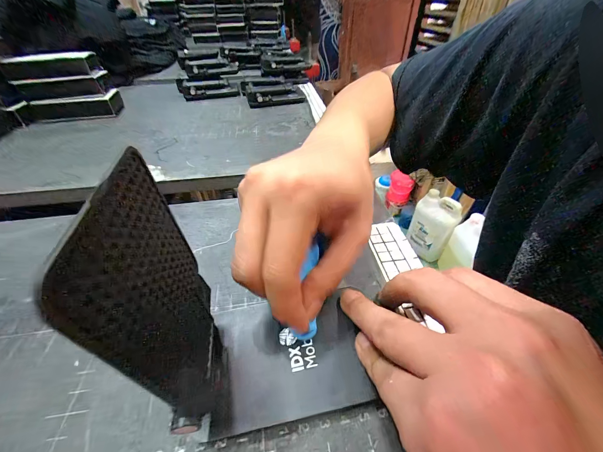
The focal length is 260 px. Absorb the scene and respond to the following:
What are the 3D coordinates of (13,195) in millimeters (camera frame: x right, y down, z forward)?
(-319, -34, 285)

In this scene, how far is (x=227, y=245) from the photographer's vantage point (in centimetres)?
21.8

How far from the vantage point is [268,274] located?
0.12 meters

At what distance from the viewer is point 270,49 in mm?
760

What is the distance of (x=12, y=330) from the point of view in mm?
167

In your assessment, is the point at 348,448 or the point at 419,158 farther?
the point at 419,158

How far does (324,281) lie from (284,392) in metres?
0.06

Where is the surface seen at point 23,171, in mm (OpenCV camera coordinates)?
(-347, -68, 320)

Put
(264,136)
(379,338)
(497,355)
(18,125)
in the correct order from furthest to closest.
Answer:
(18,125), (264,136), (379,338), (497,355)

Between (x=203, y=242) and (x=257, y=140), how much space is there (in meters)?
0.21

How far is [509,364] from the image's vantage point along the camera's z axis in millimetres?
73

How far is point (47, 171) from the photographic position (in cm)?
31.6

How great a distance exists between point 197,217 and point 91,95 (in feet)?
1.29

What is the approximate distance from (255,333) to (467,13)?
135.5 centimetres

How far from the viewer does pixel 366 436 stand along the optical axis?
0.405 ft

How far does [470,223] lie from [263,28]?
1.22 meters

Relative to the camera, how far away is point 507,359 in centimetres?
7.4

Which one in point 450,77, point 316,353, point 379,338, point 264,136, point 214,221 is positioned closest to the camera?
point 379,338

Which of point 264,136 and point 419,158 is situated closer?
point 419,158

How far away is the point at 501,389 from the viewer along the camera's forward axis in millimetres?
69

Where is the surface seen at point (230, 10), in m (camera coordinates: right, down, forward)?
(-0.303, -0.924, 1.096)

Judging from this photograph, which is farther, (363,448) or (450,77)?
(450,77)

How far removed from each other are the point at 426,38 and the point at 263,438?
8.610 feet
